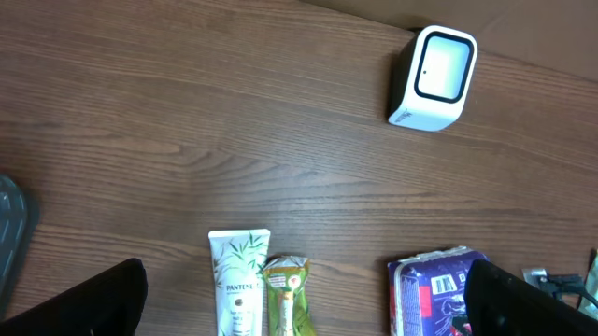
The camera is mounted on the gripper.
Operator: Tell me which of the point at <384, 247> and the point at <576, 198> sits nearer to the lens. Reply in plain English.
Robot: The point at <384, 247>.
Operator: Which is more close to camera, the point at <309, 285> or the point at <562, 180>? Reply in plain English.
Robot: The point at <309, 285> is nearer the lens.
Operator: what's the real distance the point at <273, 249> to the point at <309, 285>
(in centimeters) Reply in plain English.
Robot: About 6.8cm, straight-line.
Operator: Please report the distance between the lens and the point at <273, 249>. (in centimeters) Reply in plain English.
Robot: Roughly 40.2cm from the viewpoint.
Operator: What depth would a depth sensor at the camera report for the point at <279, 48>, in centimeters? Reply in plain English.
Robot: 44.5cm, roughly.
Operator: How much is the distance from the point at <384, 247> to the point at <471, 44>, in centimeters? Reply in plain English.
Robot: The distance is about 30.1cm.
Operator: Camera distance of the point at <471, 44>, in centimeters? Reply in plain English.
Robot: Its depth is about 40.1cm.
